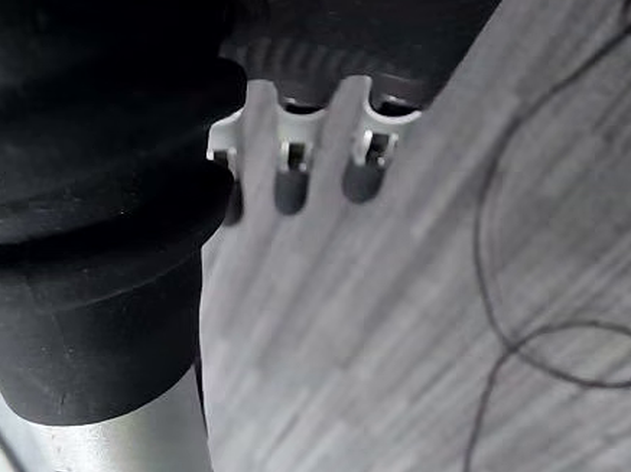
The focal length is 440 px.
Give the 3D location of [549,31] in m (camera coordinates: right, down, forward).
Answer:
(0.260, -0.230, 0.542)

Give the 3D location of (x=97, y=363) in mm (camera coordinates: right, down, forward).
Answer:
(-31, 18, 58)

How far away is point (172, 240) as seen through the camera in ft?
0.20

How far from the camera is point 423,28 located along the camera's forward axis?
0.09m

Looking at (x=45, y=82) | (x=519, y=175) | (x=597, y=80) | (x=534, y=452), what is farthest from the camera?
(x=534, y=452)

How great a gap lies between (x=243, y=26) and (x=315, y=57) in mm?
22

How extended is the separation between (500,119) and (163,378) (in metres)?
0.60

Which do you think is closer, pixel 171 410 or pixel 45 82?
pixel 45 82

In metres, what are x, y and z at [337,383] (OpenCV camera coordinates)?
(0.042, 0.299, 0.882)

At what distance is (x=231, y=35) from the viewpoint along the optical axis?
0.07 metres

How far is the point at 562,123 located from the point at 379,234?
0.28 meters

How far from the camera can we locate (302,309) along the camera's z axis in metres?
0.88

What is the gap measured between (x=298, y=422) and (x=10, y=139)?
3.418ft

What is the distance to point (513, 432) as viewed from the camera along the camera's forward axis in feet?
2.30

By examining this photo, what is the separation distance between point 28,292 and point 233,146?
0.369 ft

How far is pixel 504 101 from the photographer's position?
0.58 meters

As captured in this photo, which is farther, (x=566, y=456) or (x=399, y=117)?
(x=566, y=456)

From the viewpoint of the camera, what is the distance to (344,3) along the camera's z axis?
85 mm

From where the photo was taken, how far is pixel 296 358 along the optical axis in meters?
0.93

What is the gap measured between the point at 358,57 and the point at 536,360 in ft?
2.19

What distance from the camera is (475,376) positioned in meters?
0.71

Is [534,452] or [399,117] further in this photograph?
[534,452]

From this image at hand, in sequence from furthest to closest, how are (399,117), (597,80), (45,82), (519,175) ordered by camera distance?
(519,175), (597,80), (399,117), (45,82)
